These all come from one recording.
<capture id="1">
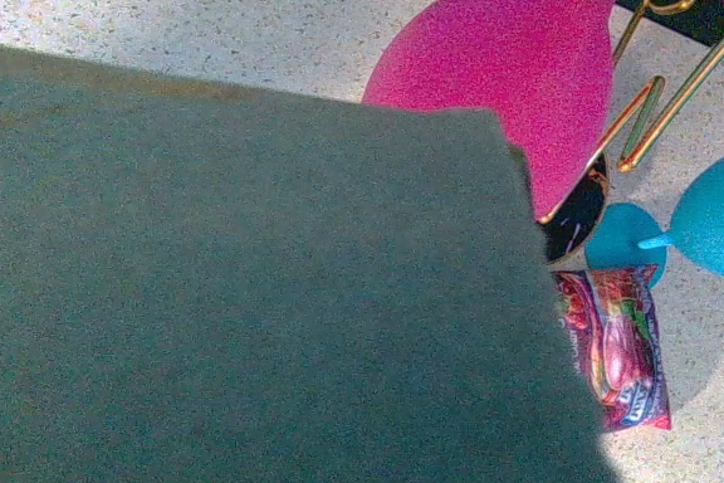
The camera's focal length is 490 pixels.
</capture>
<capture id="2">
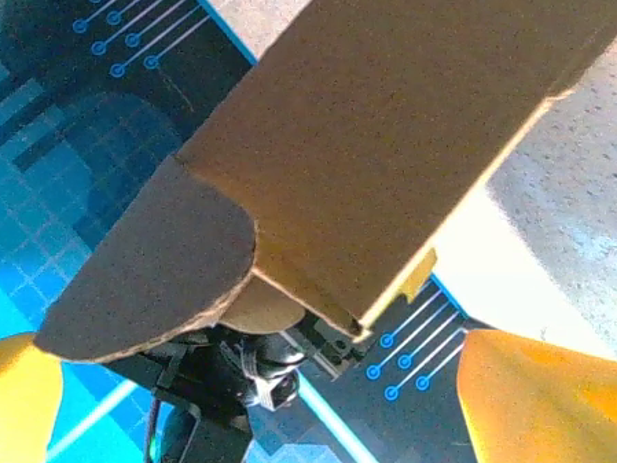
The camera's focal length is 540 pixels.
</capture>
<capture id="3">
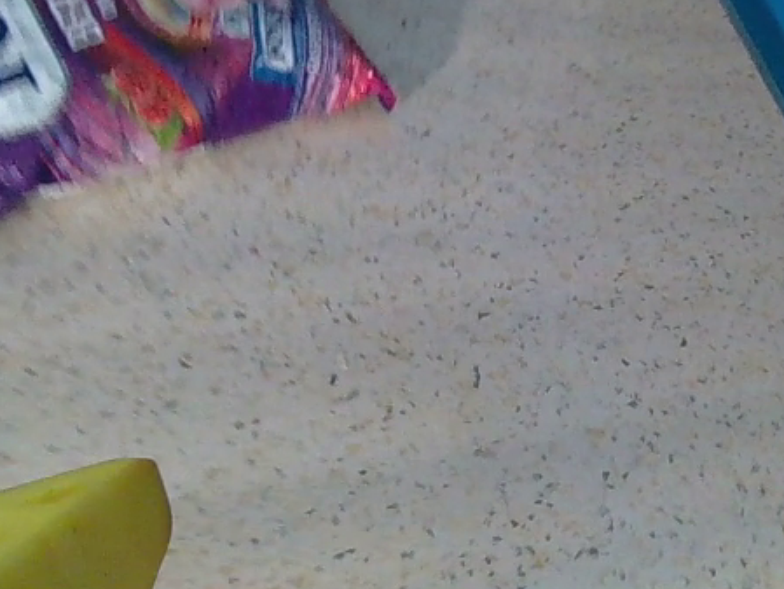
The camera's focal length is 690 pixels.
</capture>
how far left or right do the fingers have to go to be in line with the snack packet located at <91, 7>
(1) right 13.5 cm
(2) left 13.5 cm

(2)

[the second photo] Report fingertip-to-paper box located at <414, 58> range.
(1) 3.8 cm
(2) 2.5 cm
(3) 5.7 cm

(3)

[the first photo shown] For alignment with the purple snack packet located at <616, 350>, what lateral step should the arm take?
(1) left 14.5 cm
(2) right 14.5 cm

(2)

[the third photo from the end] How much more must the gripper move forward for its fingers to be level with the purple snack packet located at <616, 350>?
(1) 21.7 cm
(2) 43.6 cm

(1)

